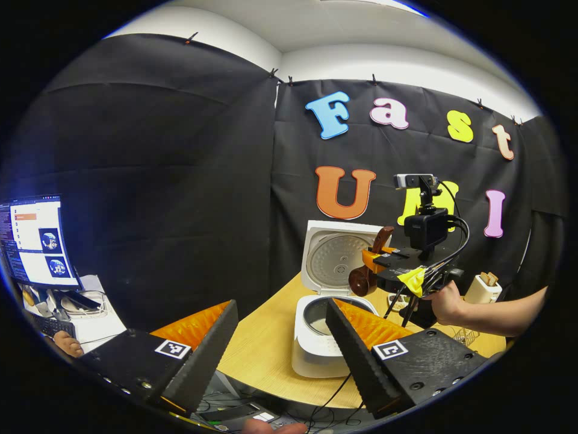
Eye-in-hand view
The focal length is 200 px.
Input: Can you tell if the open rice cooker @ column 320, row 337 is more than 16 centimeters away from the camera? Answer yes or no.
Output: yes
Input: At what distance from the camera does the spot at column 300, row 128 appear? [centimetres]
Output: 96.6 centimeters
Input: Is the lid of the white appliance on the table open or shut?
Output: The lid is open.
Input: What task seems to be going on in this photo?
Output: Someone seems to be using hand-held grippers to work with a rice cooker on a table.
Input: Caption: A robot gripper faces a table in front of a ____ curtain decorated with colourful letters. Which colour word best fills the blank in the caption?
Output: Black
